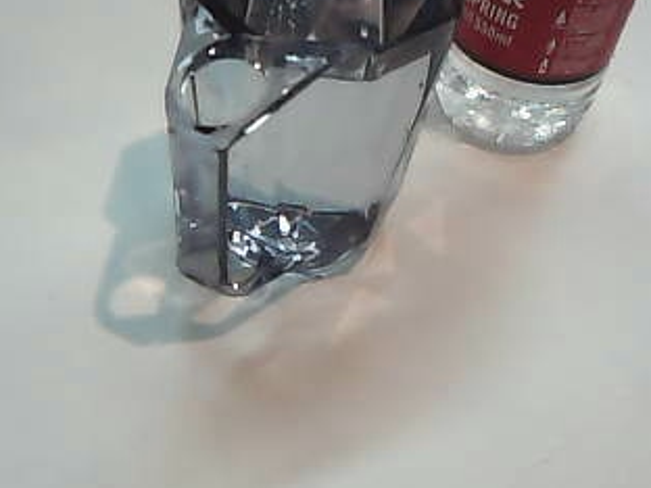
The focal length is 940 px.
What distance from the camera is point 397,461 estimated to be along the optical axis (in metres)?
0.281

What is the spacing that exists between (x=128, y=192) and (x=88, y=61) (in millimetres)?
75

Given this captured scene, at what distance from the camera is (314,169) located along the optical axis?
277 mm

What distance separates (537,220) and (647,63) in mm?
121

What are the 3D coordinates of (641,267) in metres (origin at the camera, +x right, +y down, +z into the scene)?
(0.114, 0.009, 0.343)

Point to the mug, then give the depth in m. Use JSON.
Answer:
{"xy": [303, 88], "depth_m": 0.248}

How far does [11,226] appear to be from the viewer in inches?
12.61

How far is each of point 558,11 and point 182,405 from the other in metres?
0.182

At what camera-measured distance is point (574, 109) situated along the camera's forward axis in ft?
1.203

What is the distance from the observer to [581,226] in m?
0.354

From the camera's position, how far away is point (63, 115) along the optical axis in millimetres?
358

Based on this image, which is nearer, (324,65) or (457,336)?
(324,65)

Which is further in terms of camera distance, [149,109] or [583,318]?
[149,109]

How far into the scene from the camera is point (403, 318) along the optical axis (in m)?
0.315

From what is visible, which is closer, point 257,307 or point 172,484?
point 172,484

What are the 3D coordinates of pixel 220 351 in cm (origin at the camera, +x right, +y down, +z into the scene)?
(-3.3, 3.4, 29.8)

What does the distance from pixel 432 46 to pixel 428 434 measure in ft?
0.379

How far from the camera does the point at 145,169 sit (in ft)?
1.132
